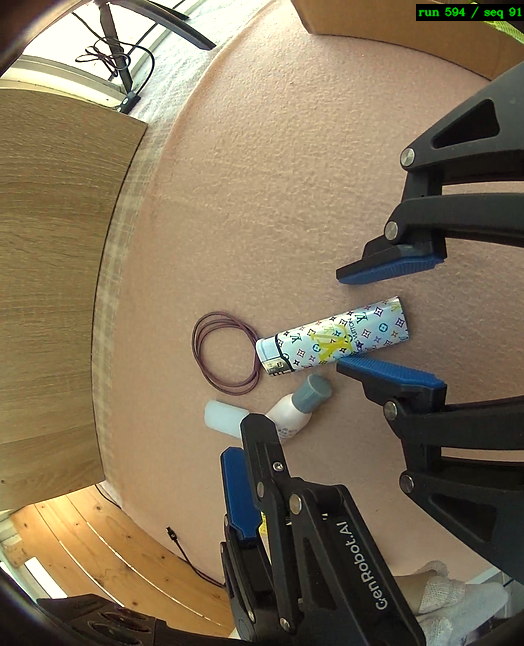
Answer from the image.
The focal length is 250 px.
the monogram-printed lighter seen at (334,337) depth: 12.2 centimeters
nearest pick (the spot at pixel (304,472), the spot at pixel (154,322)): the spot at pixel (304,472)
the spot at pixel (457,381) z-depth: 11.1 centimeters
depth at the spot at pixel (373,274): 9.6 centimeters
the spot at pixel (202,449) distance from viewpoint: 18.5 centimeters
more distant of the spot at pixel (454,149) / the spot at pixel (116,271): the spot at pixel (116,271)
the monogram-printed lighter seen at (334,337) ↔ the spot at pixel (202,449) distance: 15.1 centimeters
